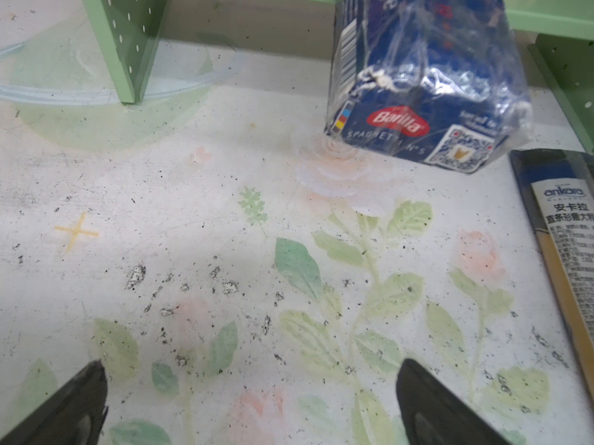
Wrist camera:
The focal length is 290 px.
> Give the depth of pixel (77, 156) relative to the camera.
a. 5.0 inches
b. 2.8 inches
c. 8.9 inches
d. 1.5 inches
c
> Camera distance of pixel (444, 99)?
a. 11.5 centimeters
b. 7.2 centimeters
a
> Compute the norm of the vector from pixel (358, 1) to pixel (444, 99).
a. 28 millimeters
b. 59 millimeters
b
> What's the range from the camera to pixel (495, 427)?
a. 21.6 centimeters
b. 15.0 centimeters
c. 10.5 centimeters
a
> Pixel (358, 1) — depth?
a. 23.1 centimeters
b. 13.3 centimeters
b
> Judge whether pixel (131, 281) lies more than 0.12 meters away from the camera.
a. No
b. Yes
b
